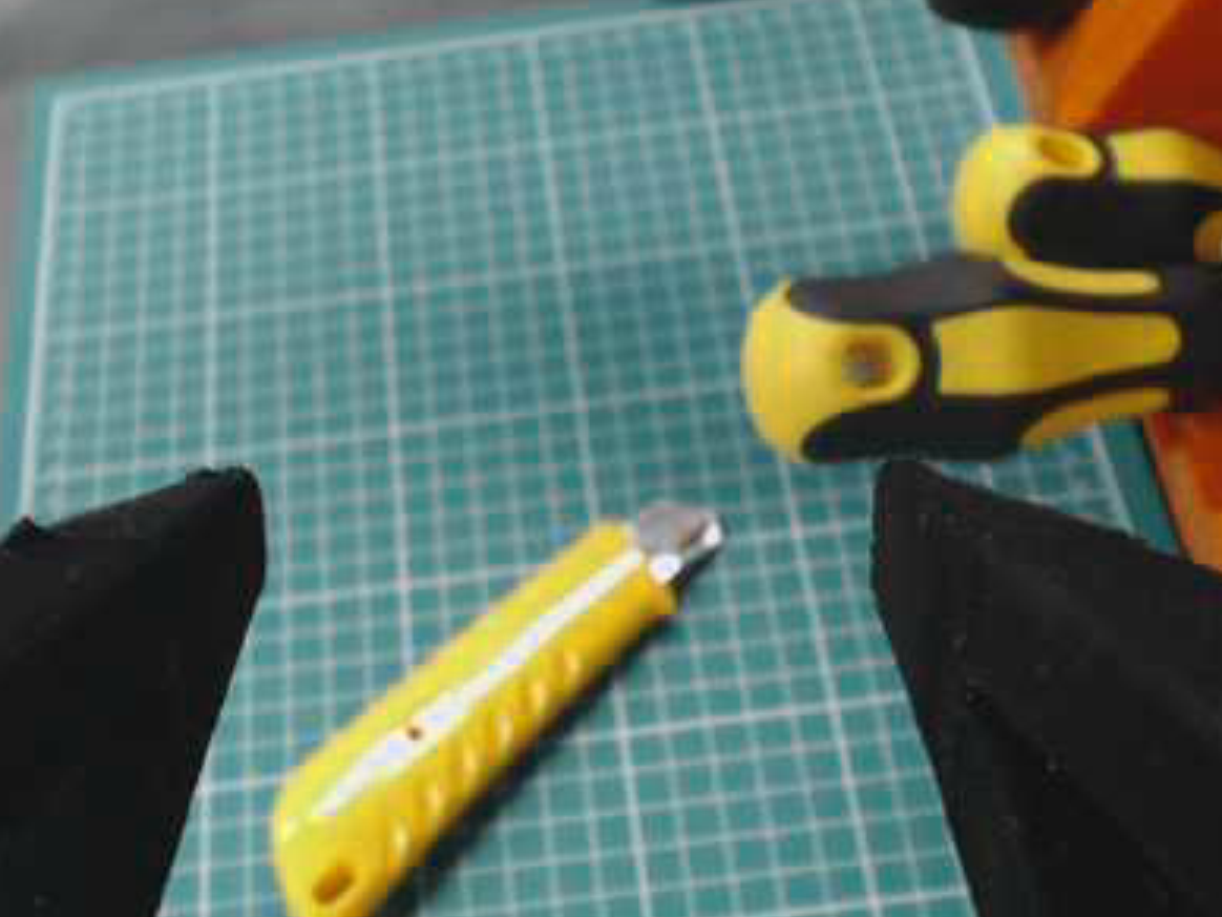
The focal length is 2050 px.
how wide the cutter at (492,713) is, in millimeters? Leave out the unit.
33
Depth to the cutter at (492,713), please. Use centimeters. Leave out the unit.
46.0
